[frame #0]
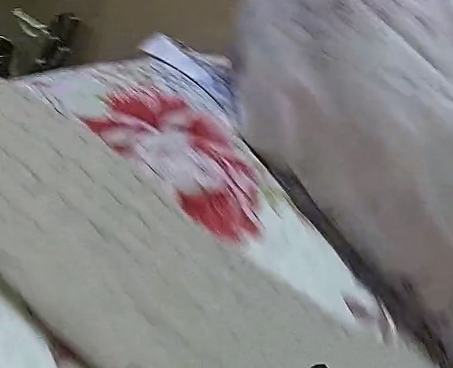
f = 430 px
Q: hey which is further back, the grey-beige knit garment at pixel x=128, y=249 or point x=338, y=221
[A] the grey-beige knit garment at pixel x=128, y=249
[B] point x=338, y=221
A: [B] point x=338, y=221
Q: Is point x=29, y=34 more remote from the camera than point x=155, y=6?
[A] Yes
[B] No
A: [A] Yes
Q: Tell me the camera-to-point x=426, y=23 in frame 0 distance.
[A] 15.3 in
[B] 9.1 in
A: [B] 9.1 in
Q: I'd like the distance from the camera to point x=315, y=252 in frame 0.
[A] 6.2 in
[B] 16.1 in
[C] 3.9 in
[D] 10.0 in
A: [D] 10.0 in
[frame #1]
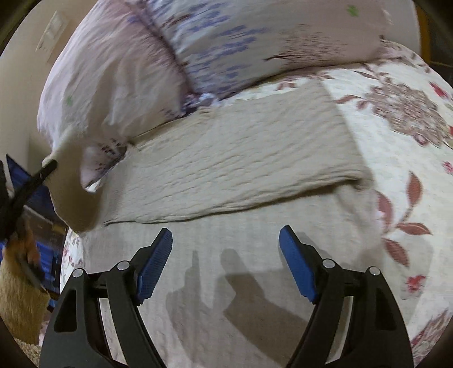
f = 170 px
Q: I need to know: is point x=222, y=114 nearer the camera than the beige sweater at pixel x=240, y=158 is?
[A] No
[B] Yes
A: [A] No
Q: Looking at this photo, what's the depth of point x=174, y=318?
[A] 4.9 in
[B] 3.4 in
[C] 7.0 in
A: [A] 4.9 in
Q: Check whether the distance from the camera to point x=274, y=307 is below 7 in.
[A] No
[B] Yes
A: [B] Yes
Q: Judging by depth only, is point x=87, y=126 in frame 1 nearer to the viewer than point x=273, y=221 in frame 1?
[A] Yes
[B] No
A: [B] No
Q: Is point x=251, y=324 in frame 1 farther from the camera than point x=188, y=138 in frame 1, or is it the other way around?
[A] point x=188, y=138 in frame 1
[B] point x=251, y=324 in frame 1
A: [A] point x=188, y=138 in frame 1
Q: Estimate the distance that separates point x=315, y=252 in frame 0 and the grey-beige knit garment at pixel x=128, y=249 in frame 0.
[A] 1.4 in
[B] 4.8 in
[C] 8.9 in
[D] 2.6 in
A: [B] 4.8 in
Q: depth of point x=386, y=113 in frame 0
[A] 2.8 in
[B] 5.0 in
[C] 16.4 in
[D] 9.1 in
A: [D] 9.1 in
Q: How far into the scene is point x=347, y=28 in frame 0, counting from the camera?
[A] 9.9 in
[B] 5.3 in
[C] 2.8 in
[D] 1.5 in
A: [A] 9.9 in
